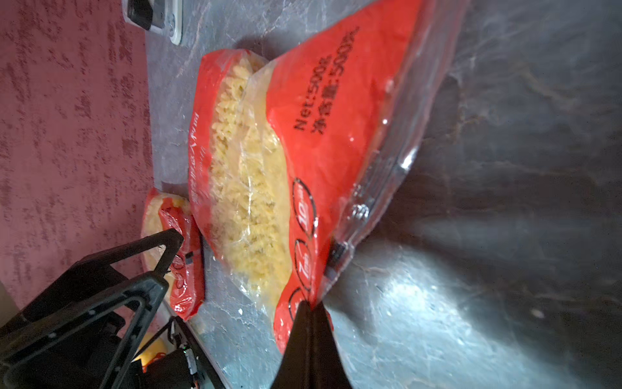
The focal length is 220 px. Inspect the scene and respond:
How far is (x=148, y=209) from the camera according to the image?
370mm

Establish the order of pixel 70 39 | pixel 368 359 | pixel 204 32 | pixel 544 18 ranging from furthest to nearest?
pixel 70 39, pixel 204 32, pixel 368 359, pixel 544 18

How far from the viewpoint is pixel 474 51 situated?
9.1 cm

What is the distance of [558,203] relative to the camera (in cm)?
7.8

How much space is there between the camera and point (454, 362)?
10.4 cm

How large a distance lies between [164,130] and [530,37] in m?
0.504

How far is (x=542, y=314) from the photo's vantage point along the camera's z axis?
0.082 m

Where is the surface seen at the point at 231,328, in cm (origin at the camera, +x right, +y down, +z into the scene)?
(-9.4, 16.3, 27.3)

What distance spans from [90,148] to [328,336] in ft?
2.142

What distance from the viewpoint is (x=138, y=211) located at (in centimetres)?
55.7

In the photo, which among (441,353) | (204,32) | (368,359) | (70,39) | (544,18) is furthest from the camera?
(70,39)

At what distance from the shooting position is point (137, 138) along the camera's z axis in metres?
0.543

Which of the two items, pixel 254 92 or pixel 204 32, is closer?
pixel 254 92

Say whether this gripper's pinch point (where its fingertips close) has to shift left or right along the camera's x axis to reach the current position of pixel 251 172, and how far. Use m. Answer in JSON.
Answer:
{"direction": "left", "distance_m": 0.033}

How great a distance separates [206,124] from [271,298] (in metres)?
0.124

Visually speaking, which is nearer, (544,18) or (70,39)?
(544,18)

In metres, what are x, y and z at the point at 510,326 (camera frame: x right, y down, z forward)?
(0.083, 0.052, 0.089)

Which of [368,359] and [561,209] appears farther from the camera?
[368,359]

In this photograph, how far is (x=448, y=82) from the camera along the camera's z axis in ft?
0.320

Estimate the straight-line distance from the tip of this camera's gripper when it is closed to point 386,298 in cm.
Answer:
5.7

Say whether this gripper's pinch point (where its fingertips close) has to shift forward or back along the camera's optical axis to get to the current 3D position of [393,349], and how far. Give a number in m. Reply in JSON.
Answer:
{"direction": "forward", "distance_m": 0.031}

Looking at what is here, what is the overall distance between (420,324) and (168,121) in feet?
1.515

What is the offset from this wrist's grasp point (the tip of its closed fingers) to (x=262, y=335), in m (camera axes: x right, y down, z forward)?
(-0.044, 0.089, 0.128)

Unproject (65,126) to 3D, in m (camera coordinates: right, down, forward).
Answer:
(-0.505, -0.122, 0.457)

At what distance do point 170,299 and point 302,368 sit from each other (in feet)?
1.108

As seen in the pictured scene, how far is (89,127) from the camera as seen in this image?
48.2 centimetres

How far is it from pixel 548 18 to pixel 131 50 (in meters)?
0.721
